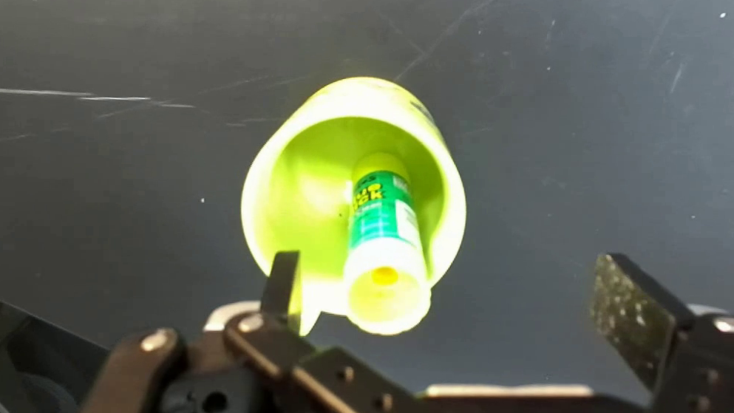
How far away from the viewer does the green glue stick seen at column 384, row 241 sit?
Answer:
approx. 0.195 m
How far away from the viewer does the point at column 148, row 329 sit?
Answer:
approx. 0.342 m
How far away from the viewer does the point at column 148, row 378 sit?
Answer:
approx. 0.094 m
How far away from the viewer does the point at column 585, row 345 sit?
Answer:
approx. 0.335 m
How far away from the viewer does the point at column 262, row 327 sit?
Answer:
approx. 0.113 m
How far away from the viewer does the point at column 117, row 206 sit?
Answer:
approx. 0.313 m
